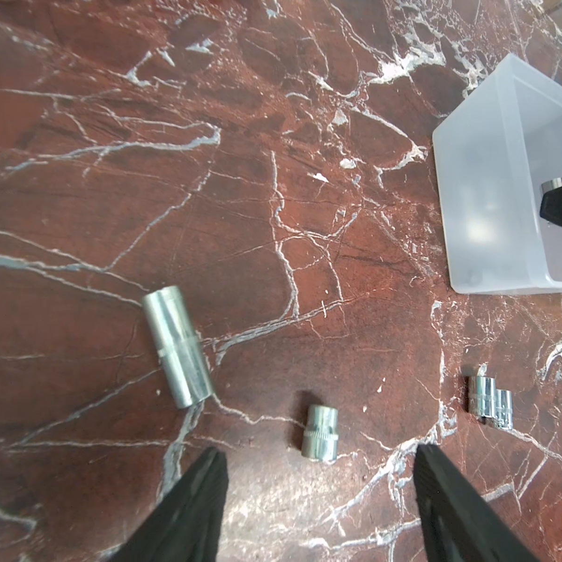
- If a tool sweeps the long socket at pixel (x=180, y=347) leftward in the camera image, does the long socket at pixel (x=180, y=347) get closer to the short socket at pixel (x=321, y=433)?
- no
- Sweeping upward from the bottom border of the picture, would the short socket at pixel (x=321, y=433) be reached after the long socket at pixel (x=180, y=347)?
- no
- Suppose a straight sweep across the picture passes the short socket at pixel (x=321, y=433) and then the long socket at pixel (x=180, y=347). Does it end on the right or left side?
- left
- If the photo is revealed on screen with a downward wipe, which of the short socket at pixel (x=321, y=433) or the long socket at pixel (x=180, y=347) shows up first?
- the long socket
